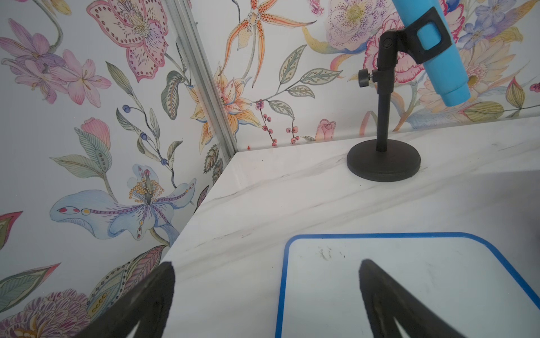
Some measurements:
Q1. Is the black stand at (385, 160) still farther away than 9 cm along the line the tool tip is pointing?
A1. yep

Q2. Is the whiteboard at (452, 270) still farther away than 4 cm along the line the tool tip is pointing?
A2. yep

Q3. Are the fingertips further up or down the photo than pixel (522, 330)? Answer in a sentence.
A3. In the photo, the fingertips appear further up.

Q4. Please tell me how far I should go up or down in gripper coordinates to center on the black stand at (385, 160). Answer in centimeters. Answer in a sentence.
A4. The TCP, moving up or down in gripper coordinates to center on the black stand at (385, 160), needs to go 4.7 cm down.

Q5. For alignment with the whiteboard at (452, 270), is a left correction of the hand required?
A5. nope

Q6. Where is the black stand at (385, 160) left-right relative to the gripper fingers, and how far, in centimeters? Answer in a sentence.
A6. The TCP must translate sideways to align with the black stand at (385, 160), by 19.7 cm to the right.

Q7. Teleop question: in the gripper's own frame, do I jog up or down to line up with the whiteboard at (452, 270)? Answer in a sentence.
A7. In the gripper's own frame, pointing straight at the whiteboard at (452, 270) requires the gripper to move down.

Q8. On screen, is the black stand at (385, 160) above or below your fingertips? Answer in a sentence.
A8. In the image, the black stand at (385, 160) is above the fingertips.

